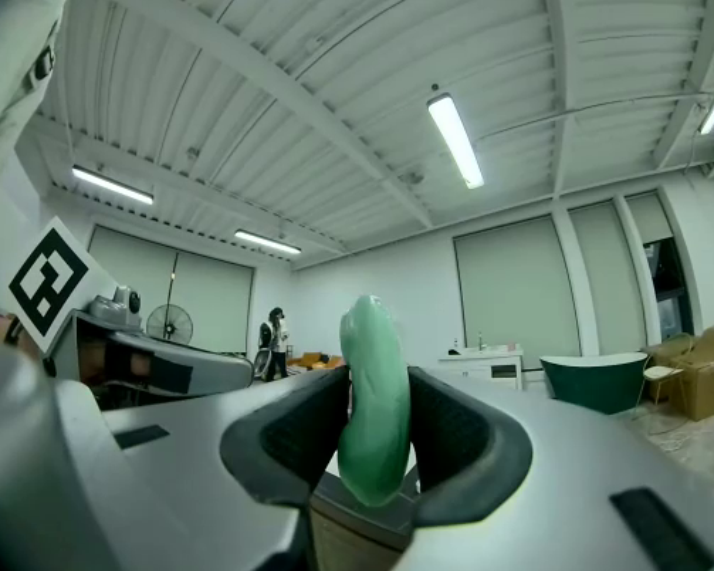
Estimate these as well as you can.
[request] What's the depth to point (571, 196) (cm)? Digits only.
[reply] 200.8
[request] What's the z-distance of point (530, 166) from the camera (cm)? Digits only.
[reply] 186.4
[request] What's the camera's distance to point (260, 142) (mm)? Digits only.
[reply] 1797
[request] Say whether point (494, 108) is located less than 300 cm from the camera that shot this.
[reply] yes
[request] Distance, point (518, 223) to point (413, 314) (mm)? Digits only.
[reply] 2168
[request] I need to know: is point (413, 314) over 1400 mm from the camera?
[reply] yes
